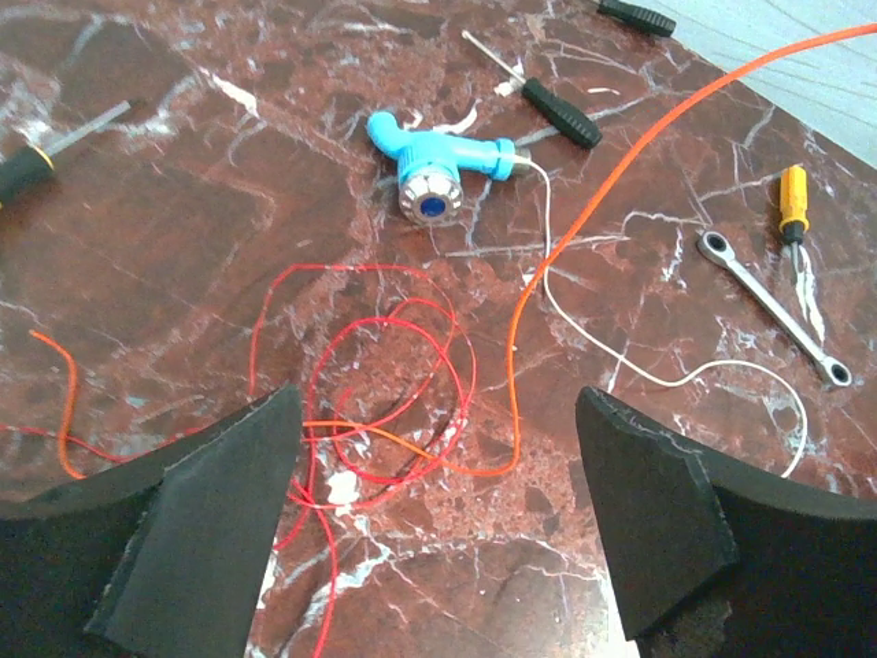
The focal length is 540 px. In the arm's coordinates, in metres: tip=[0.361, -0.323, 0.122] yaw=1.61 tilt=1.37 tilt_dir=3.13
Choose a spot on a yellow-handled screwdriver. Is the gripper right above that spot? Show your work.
Yellow-handled screwdriver: at (792, 184)
Going straight down, the gripper lands at: (365, 484)
Offset right in the picture ≈ 0.325 m
Offset up in the picture ≈ 0.247 m
Picture right, in the arm's axes = (cos(yaw), sin(yaw)) = (cos(1.61), sin(1.61)) = (-0.039, 0.999)
Picture up, in the arm's axes = (-sin(yaw), cos(yaw)) = (-0.999, -0.039)
Move = offset right × picture right + offset up × picture up = 0.325 × (-0.039, 0.999) + 0.247 × (-0.999, -0.039) = (-0.259, 0.315) m
Target = tip + move = (0.361, -0.323) + (-0.259, 0.315) = (0.102, -0.008) m
Length of the move = √((-0.259)² + 0.315²) = 0.408 m
Lined up (within 0.02 m)? 0.408 ≥ 0.02, so no
